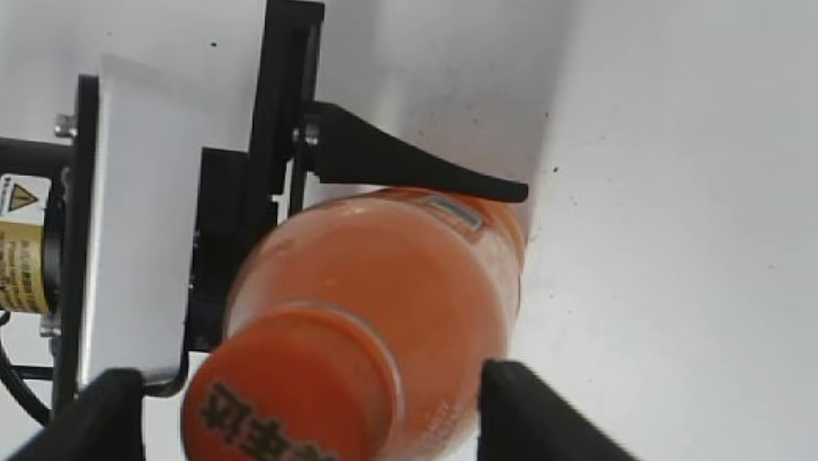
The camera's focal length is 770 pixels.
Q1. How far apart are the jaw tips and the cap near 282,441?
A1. 0.014 m

